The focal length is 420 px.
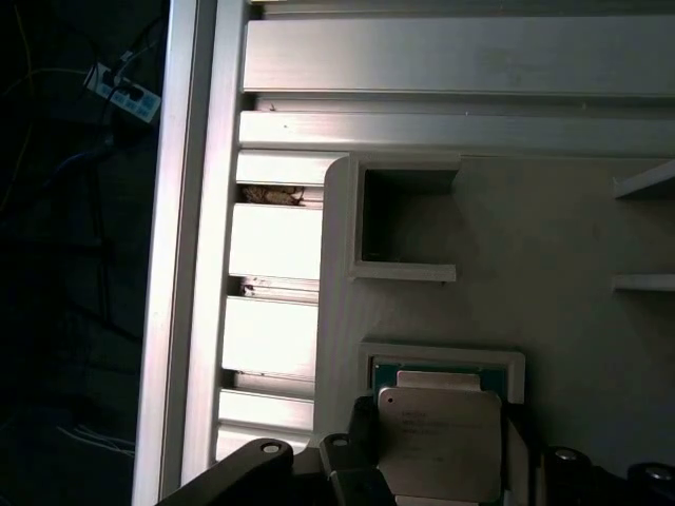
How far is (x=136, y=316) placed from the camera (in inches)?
45.05

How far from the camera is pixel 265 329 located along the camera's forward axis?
0.177m

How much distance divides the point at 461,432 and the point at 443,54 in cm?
14.6

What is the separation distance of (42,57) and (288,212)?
1.533 metres

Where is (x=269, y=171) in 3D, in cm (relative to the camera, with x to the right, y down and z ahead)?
(-2.8, -3.9, 18.0)

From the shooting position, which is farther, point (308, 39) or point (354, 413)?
point (308, 39)

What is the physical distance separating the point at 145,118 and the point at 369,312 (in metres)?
1.200

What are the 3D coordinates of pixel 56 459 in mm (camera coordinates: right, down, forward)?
(-811, 576, 1202)

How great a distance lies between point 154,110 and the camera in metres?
1.144

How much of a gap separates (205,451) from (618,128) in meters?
0.211

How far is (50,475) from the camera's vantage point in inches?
47.47

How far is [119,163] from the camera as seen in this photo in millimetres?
1189

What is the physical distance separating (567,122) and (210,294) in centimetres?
15.9

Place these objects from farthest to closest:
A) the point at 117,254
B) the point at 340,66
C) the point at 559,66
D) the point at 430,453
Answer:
the point at 117,254, the point at 340,66, the point at 559,66, the point at 430,453

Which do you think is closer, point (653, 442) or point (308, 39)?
point (653, 442)

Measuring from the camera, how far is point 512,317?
0.152 m

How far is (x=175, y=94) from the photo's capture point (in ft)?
0.586

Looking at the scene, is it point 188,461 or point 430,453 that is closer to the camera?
point 430,453

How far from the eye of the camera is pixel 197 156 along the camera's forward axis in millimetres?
181

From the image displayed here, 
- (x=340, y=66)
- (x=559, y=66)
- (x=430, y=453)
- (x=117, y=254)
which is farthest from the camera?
(x=117, y=254)

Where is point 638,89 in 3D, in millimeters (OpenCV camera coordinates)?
(112, -64, 153)

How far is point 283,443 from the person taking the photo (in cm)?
10.6
